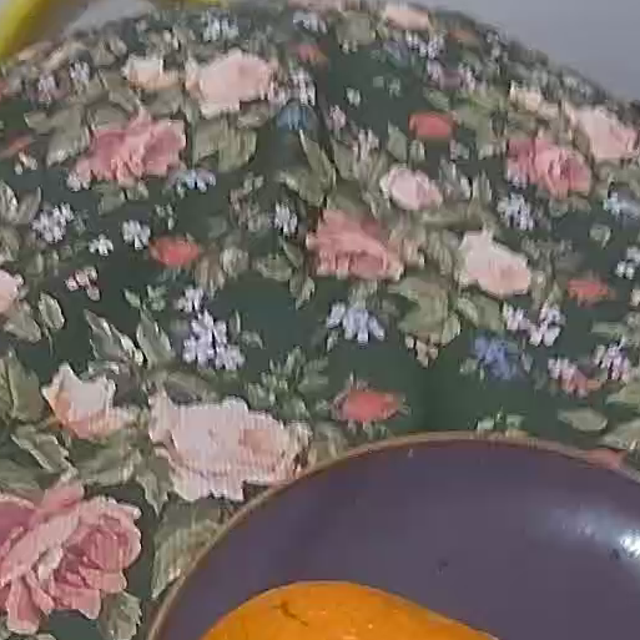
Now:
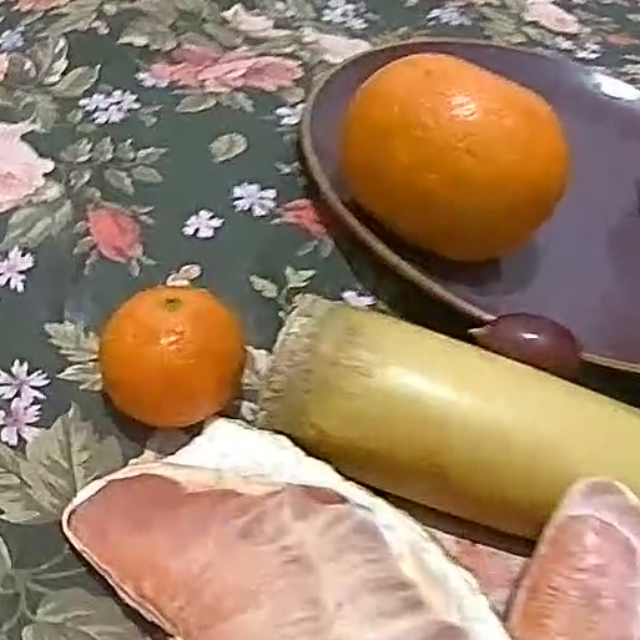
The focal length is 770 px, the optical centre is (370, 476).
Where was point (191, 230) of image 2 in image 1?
out of view
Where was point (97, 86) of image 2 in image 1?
out of view
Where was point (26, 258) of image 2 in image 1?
out of view
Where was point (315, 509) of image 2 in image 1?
out of view
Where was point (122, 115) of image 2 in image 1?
out of view
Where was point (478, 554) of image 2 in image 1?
out of view
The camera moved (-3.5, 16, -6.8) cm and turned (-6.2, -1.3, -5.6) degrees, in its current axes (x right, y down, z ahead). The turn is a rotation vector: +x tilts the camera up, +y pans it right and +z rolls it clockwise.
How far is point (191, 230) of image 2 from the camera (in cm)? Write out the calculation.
In image 1: out of view, so can't triangulate
Depth by eye ≈ 21.0 cm
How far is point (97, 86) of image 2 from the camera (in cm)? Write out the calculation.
In image 1: out of view, so can't triangulate
Depth by eye ≈ 24.6 cm
